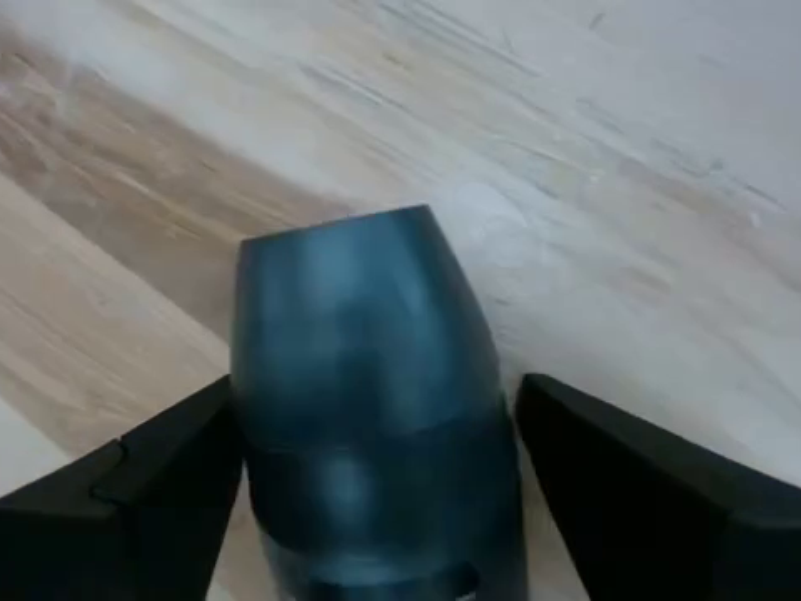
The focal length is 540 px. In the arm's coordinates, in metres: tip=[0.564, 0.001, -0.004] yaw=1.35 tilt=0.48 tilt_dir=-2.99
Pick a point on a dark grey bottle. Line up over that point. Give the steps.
Dark grey bottle: at (371, 406)
Spot straight below the gripper: (388, 396)
Offset right in the picture ≈ 0.001 m
Offset up in the picture ≈ 0.001 m
Picture right, in the arm's axes = (cos(yaw), sin(yaw)) = (cos(1.35), sin(1.35)) = (0.219, 0.976)
Picture up, in the arm's axes = (-sin(yaw), cos(yaw)) = (-0.976, 0.219)
Move = offset right · picture right + offset up · picture up = 0.001 · (0.219, 0.976) + 0.001 · (-0.976, 0.219) = (-0.001, 0.001) m
Goal = tip + move = (0.564, 0.001) + (-0.001, 0.001) = (0.563, 0.002) m
Length of the move = √((-0.001)² + 0.001²) = 0.001 m
Already lined up (within 0.02 m)? 0.001 < 0.02, so yes
